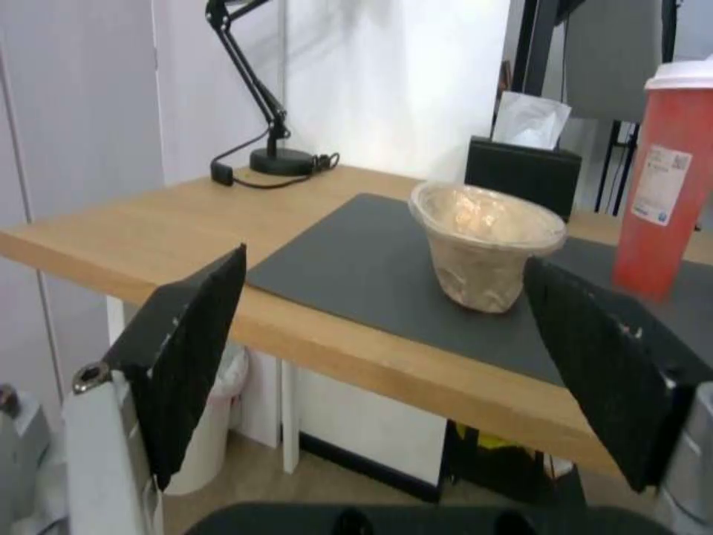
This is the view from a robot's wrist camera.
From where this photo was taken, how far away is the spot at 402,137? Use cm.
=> About 89.0 cm from the camera.
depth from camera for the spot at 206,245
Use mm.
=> The depth is 430 mm.
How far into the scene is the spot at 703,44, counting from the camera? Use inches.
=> The spot at 703,44 sits about 81.1 in away.
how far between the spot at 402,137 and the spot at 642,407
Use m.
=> About 0.856 m apart.
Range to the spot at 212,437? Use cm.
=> The spot at 212,437 sits about 105.5 cm away.
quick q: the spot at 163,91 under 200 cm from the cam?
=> yes
